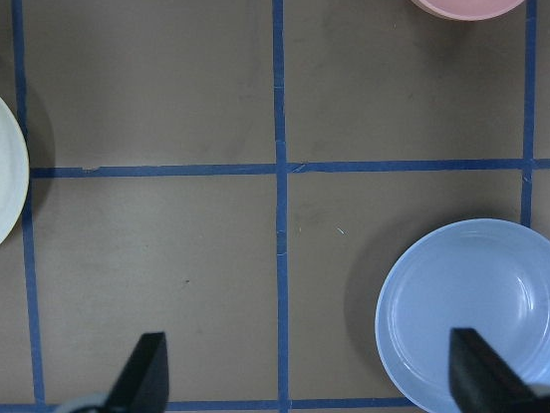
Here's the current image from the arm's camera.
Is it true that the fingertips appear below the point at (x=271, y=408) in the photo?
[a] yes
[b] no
[b]

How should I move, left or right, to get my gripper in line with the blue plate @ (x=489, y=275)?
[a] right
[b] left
[a]

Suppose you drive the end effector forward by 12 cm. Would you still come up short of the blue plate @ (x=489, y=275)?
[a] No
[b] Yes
[b]

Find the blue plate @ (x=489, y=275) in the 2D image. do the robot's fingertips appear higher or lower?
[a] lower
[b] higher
[a]

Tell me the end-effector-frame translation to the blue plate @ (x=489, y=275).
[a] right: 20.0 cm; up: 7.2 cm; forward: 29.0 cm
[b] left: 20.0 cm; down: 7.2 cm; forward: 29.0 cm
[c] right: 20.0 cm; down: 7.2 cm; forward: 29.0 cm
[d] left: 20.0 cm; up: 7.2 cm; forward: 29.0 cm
[c]

